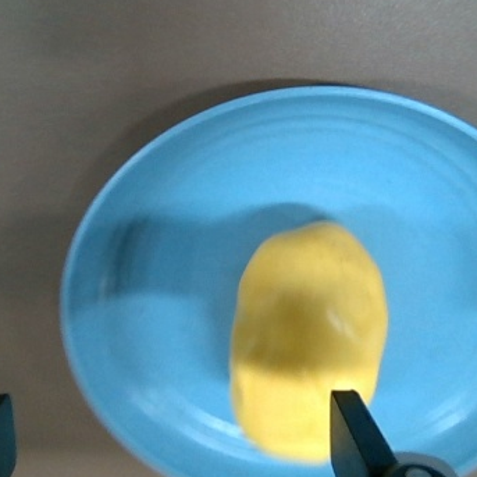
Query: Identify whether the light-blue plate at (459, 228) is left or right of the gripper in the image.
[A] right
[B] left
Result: [A]
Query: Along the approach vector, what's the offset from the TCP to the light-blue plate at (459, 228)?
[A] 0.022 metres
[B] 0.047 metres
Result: [B]
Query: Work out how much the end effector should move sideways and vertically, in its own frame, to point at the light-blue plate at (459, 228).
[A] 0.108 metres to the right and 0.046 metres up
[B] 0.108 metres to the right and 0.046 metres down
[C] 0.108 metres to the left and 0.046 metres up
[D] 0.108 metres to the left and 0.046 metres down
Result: [A]
